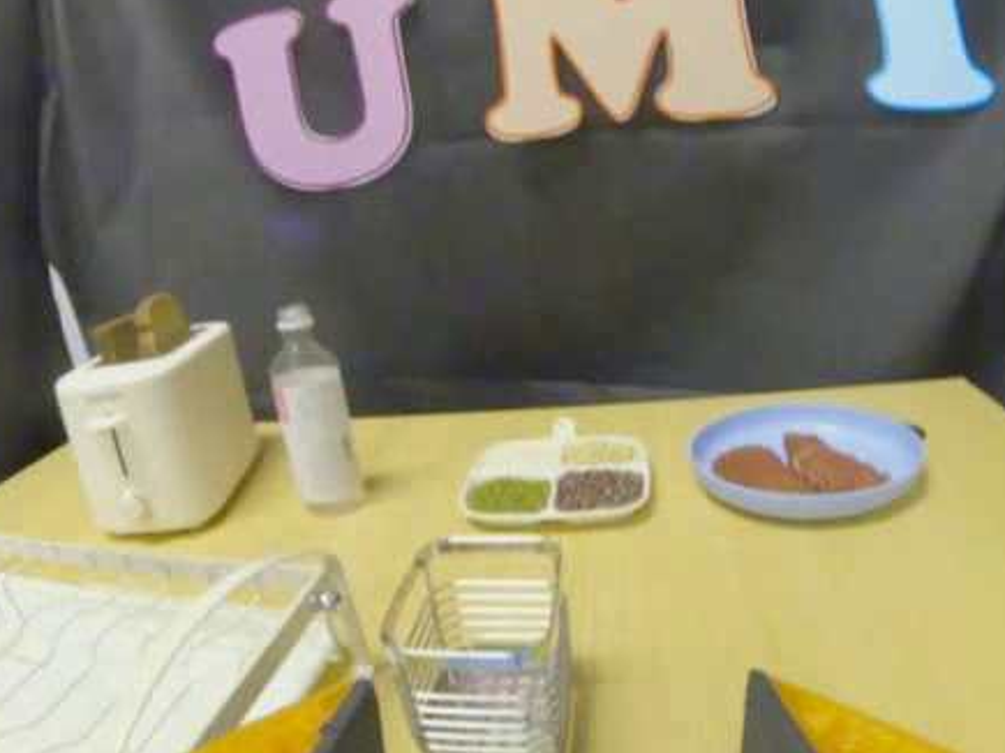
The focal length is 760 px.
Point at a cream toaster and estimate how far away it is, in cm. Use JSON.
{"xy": [162, 435], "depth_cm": 58.4}
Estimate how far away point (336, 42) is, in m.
0.860
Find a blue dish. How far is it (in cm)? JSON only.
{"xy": [872, 435], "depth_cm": 65.6}
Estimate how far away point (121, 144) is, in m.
0.932
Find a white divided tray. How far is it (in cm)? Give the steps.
Location: (574, 453)
Endpoints: (468, 475), (651, 467)
Apparent span = sqrt((651 - 468)^2 + (475 - 467)^2) = 183 px
Physical span ≈ 16.2 cm
Depth = focal length * physical span / apparent span = 760 * 16.2 / 183 = 67.3 cm
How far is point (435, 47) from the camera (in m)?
0.850
